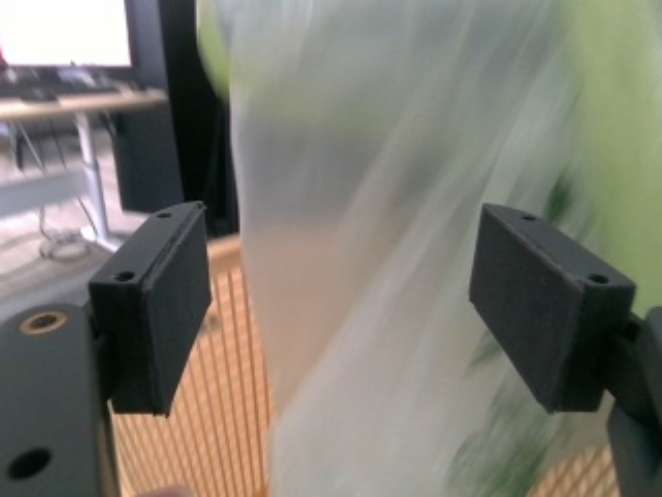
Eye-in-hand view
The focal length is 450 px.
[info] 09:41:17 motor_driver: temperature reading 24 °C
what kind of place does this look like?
it looks like an indoor office or workspace.
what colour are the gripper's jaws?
black
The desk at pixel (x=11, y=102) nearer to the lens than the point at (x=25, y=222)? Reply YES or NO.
YES
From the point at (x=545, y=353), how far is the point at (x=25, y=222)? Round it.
9ft
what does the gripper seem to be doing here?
handling a clear plastic bag
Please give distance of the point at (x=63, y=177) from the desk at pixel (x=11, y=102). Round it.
2ft
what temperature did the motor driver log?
24 °C
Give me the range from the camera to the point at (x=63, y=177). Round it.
6ft
